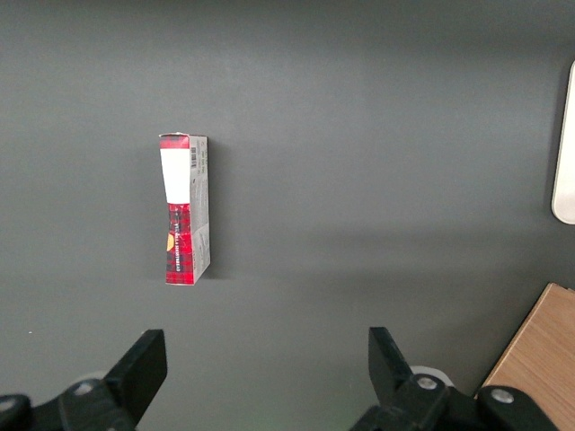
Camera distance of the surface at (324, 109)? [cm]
approximately 51.3 cm
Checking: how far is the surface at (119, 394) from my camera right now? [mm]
approximately 102 mm
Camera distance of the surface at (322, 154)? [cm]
approximately 52.9 cm
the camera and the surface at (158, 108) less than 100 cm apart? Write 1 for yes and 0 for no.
1
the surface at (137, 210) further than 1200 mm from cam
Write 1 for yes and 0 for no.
0
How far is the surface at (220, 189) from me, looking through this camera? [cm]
approximately 54.0 cm
